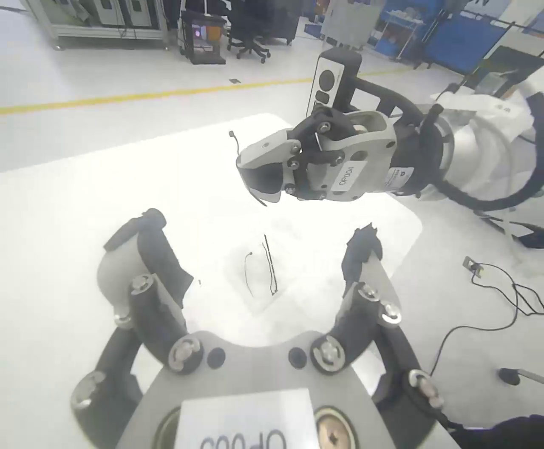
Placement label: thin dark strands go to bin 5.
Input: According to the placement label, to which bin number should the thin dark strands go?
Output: The thin dark strands should go to bin 5.
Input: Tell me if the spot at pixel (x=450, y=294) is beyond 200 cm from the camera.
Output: no
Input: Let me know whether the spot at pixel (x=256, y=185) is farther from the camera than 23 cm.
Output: no
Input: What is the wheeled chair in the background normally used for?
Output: It is normally used for sitting on while working.
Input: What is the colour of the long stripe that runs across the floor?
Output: Yellow
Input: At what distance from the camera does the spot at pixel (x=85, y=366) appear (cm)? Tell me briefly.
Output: Close to 22.2 cm.
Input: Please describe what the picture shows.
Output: The picture shows a robot gripper in the foreground above a white table with a few thin dark strands on it, with a second robotic gripper on the right and a workshop or laboratory area behind.
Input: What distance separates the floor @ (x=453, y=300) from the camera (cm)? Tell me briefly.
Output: 112.1 cm from the camera.
